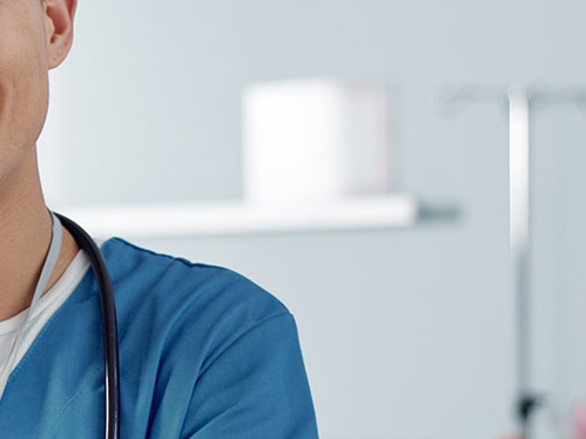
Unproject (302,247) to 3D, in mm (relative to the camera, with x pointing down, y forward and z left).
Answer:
(51, 2987, -15)

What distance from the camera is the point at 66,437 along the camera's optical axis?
1087mm

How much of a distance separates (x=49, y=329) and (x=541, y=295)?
5.53ft

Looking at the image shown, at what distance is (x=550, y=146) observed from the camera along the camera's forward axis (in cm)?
269

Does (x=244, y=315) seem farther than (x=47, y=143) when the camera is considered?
No

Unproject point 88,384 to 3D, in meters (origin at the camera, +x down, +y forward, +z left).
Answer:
(0.11, 1.10, 0.14)

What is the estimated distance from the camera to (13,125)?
3.48 feet

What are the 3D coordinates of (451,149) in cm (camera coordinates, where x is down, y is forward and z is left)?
(-12, 280, -27)

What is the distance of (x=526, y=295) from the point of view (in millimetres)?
2670

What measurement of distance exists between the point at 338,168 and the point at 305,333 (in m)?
0.34

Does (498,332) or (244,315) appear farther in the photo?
(498,332)

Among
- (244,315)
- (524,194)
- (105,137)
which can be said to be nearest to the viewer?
(244,315)

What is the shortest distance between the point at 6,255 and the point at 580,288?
5.55ft

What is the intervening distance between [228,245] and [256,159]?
0.21 m

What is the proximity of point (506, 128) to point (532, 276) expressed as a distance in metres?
0.25

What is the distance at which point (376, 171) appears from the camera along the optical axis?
2.88m

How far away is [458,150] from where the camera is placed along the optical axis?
2.79 metres

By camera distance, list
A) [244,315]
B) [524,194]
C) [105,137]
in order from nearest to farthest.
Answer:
[244,315]
[524,194]
[105,137]

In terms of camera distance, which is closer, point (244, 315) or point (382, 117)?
point (244, 315)

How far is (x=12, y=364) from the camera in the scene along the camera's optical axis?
3.64 ft

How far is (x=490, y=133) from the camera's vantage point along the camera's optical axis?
9.03ft

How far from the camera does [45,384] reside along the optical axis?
1.10 metres

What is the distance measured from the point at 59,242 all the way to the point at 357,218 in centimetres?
171
